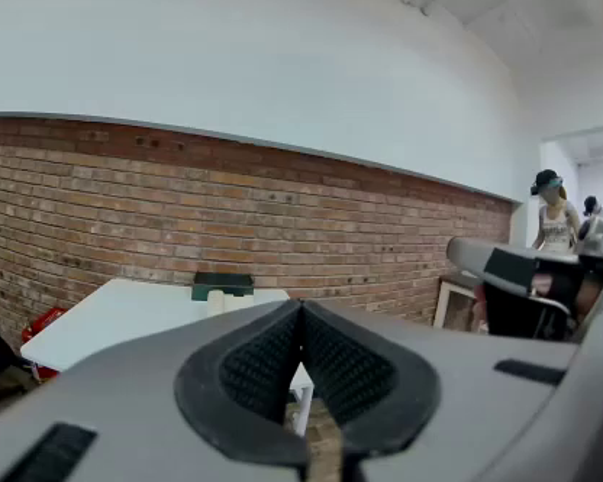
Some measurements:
[request] How far from the camera would you say the spot at column 306, row 188 is in cm? Number only.
[reply] 107.4
[request] Which is closer: the spot at column 383, row 154, the spot at column 126, row 274?
[reply] spot at column 126, row 274
[request] Can you estimate how far the spot at column 447, row 52 is from the spot at column 306, row 188 in cm? Number only.
[reply] 164.7
[request] How far away does the spot at column 439, row 194 sit from the point where this was shot in cm? Number only.
[reply] 141.6
[request] Which has more distance from the camera: the spot at column 267, row 214 or the spot at column 403, row 216?
[reply] spot at column 403, row 216
[request] Find the depth of the spot at column 447, row 52. Measure in cm. Number only.
[reply] 113.1
